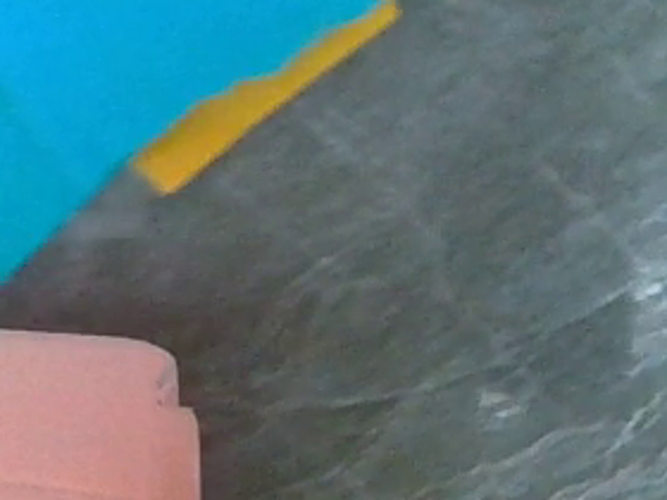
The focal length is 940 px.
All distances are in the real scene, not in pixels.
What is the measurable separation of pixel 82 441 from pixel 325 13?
0.050 meters

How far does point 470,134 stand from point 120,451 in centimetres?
4.7

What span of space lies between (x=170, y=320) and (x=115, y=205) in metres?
0.013

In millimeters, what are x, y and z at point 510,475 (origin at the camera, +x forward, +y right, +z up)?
(100, 18, -23)

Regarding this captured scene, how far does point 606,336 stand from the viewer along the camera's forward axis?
94 mm

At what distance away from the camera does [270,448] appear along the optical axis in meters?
0.101

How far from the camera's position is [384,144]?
88mm

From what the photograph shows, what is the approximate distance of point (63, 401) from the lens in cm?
9.4

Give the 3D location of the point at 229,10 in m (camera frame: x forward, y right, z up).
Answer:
(0.080, -0.009, 0.020)

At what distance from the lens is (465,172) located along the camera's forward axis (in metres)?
0.089

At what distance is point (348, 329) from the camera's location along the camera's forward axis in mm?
95

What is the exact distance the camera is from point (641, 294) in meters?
0.092

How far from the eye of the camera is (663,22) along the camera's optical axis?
0.273 feet

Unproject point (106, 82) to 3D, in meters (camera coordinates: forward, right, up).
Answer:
(0.083, -0.020, 0.015)

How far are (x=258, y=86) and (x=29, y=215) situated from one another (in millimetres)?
26

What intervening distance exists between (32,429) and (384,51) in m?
0.052

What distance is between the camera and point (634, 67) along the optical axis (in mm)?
85
